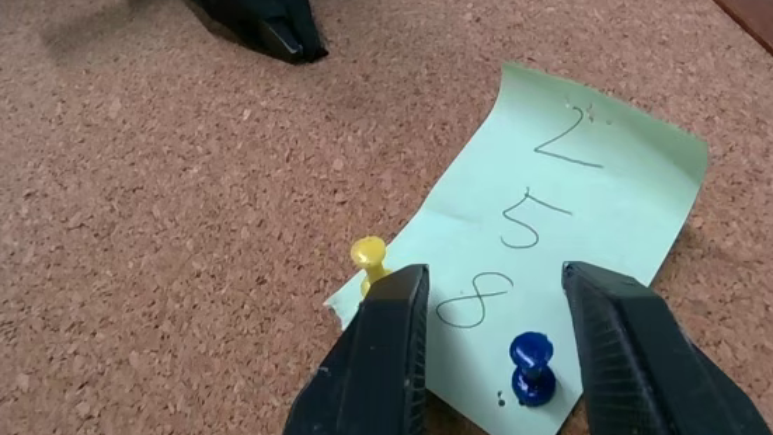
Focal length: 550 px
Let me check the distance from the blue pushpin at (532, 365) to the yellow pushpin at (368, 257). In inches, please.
1.3 in

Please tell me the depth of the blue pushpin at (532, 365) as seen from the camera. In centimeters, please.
8.8 cm

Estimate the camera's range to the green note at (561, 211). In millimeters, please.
123 mm

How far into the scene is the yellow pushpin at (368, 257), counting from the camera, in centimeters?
10.0 cm

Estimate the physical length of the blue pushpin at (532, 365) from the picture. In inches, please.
0.5 in

